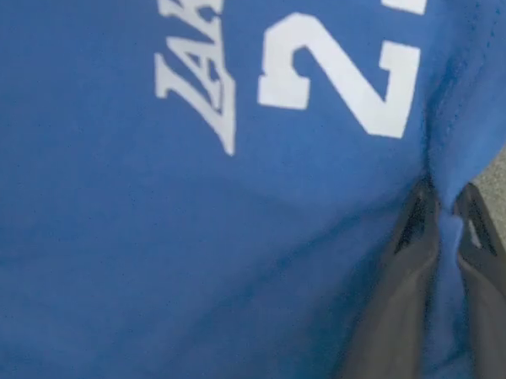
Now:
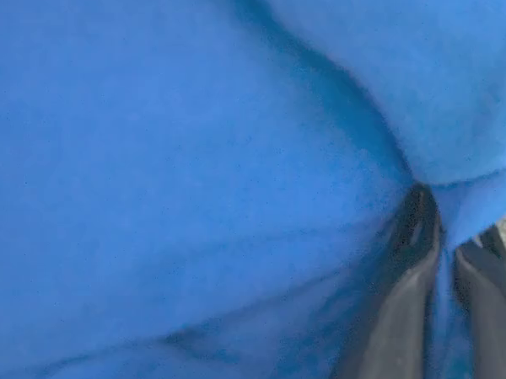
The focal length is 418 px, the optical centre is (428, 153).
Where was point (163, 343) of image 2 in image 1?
out of view
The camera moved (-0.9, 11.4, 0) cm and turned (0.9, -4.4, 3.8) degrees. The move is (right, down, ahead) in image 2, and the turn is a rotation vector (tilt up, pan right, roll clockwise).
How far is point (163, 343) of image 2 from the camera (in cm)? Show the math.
Same point in image 1: out of view, so can't triangulate
Depth by eye ≈ 8.6 cm
